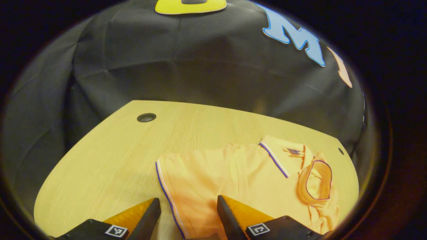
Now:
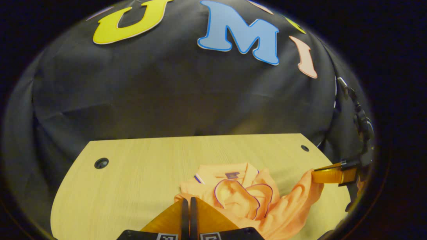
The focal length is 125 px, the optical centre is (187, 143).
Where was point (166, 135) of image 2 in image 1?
[223, 106]
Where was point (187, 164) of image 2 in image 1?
[249, 133]
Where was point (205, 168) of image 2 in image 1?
[270, 139]
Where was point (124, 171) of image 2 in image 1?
[175, 128]
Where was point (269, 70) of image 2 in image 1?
[318, 69]
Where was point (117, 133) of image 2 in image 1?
[169, 93]
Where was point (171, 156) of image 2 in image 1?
[231, 123]
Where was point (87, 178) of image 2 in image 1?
[125, 129]
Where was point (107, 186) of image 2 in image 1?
[149, 139]
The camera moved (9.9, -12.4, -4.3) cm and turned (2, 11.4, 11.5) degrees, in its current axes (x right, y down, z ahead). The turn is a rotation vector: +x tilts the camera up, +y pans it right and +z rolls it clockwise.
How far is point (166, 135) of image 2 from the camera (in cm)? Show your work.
In image 1: (223, 106)
Lens distortion: too large to triangulate
Estimated depth ≈ 50.4 cm
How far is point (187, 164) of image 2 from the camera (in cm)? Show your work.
In image 1: (249, 133)
Lens distortion: too large to triangulate
Estimated depth ≈ 39.4 cm
